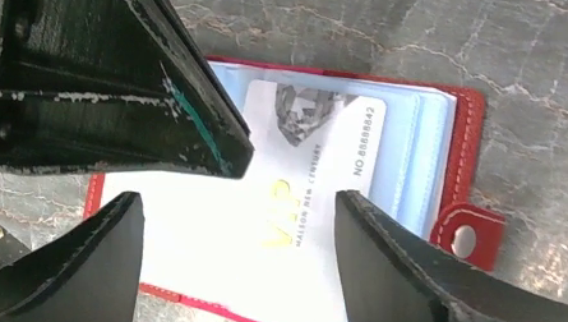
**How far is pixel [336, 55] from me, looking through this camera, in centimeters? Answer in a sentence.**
In this image, the depth of pixel [336, 55] is roughly 21.5 centimeters.

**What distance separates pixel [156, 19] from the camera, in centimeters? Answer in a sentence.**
From the lens, pixel [156, 19] is about 13.9 centimeters away.

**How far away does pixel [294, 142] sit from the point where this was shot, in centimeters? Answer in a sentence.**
The range from the camera to pixel [294, 142] is 21.5 centimeters.

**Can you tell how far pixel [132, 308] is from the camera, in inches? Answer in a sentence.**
The z-distance from the camera to pixel [132, 308] is 5.1 inches.

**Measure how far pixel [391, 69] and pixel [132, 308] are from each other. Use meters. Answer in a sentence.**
Going straight from pixel [391, 69] to pixel [132, 308] covers 0.130 meters.

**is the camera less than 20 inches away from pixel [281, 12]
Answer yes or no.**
Yes

